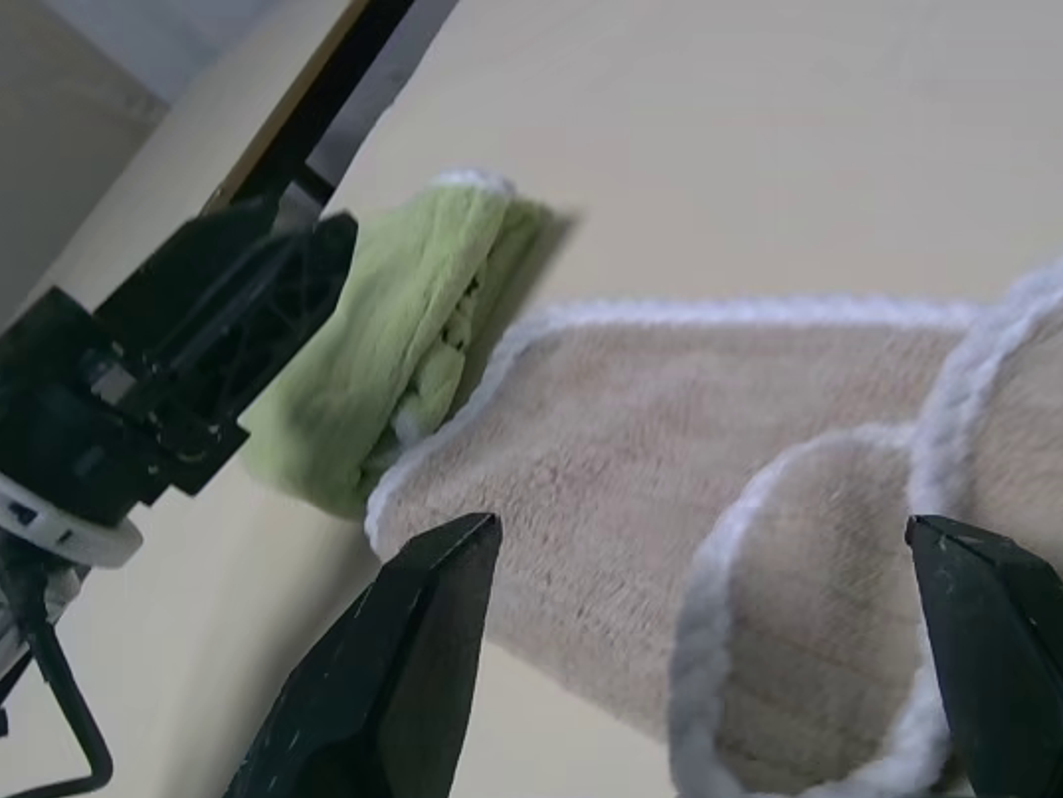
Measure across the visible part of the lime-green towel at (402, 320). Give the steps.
Actual size ≈ 14.8 cm
Edges: (295, 496), (491, 177)
Size in the image = sqrt((491 - 295)^2 + (496 - 177)^2) = 374 px
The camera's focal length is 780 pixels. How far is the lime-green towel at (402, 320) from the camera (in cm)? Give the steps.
Distance = focal length * actual size / size in the image = 780 * 14.8 / 374 = 30.9 cm
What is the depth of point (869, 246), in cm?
21.7
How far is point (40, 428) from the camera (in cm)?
20.8
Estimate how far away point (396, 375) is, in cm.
29.8
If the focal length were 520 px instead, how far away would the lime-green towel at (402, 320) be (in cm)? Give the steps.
Distance = focal length * actual size / size in the image = 520 * 14.8 / 374 = 20.6 cm
